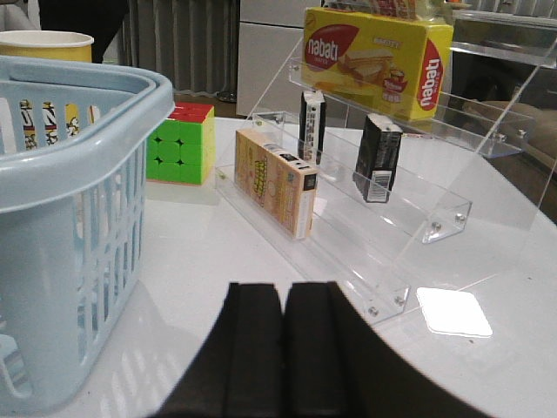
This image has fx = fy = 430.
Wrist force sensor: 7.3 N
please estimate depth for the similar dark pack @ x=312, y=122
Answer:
From where the picture was taken, the similar dark pack @ x=312, y=122 is about 476 mm away.
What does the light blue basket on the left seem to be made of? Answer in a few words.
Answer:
Plastic
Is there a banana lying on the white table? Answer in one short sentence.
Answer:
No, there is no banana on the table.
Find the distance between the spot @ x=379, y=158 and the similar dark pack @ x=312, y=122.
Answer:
The similar dark pack @ x=312, y=122 lies at a distance from the spot @ x=379, y=158 of about 108 mm.
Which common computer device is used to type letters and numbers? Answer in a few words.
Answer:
A keyboard
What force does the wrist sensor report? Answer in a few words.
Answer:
7.3 N
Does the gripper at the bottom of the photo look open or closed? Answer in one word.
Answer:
Closed
